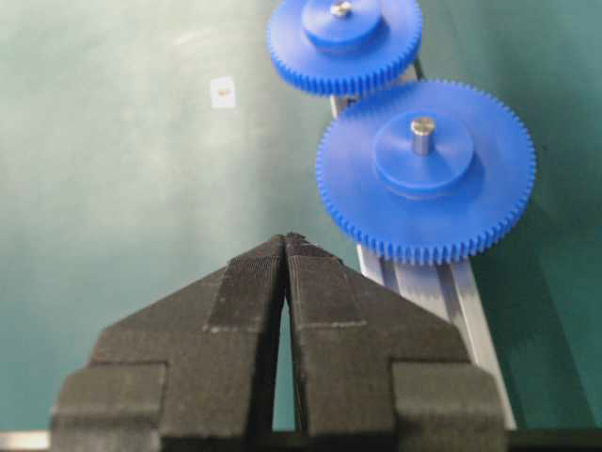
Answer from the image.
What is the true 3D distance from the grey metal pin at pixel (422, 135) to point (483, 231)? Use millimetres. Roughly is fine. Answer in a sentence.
The actual distance between the grey metal pin at pixel (422, 135) and point (483, 231) is close to 58 millimetres.
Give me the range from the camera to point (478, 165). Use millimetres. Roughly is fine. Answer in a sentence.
Relative to the camera, point (478, 165) sits at a depth of 332 millimetres.
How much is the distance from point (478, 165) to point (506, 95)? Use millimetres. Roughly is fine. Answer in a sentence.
The distance from point (478, 165) to point (506, 95) is 107 millimetres.
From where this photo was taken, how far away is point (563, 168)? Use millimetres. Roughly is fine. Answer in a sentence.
Point (563, 168) lies at roughly 378 millimetres from the camera.
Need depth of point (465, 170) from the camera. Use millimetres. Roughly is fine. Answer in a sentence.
Looking through the camera, point (465, 170) is about 322 millimetres away.
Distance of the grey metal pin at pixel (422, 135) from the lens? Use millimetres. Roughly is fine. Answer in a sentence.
The camera sees the grey metal pin at pixel (422, 135) at a depth of 315 millimetres.
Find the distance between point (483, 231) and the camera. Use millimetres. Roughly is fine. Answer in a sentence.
In this image, the depth of point (483, 231) is roughly 313 millimetres.
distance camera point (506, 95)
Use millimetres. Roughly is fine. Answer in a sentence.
From the lens, point (506, 95) is about 412 millimetres away.
